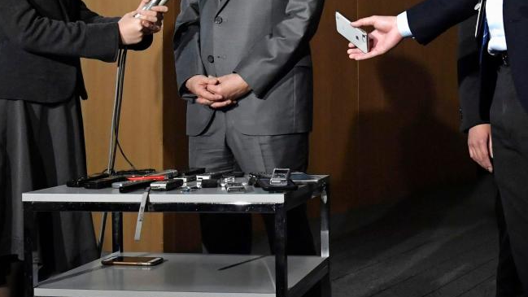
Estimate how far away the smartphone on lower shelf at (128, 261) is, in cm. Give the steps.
Edges: (101, 260), (163, 262)
Actual span ≈ 15.4 cm
Span in the image = √((163 - 101)² + (262 - 260)²) = 62 px
Focal length ≈ 780 px
Distance from the camera = focal length · actual span / span in the image = 780 · 15.4 / 62 = 193.7 cm
